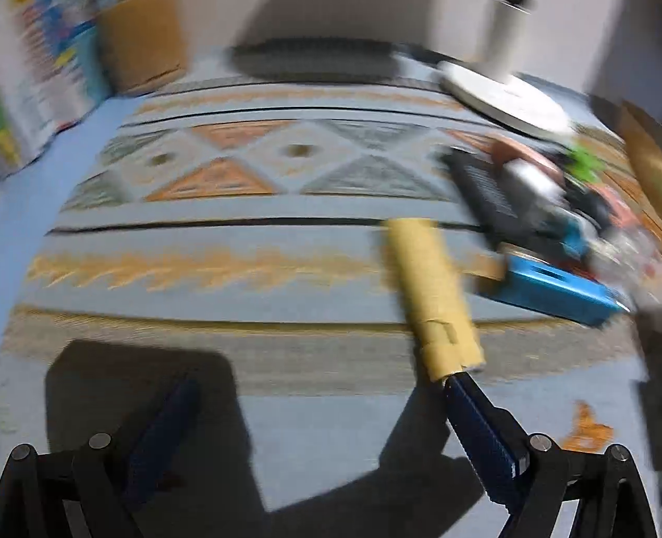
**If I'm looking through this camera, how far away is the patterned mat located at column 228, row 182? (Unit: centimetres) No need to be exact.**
18 cm or so.

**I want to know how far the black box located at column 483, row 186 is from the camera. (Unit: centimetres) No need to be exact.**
Looks like 17 cm.

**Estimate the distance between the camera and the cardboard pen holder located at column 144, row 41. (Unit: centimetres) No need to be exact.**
23 cm.

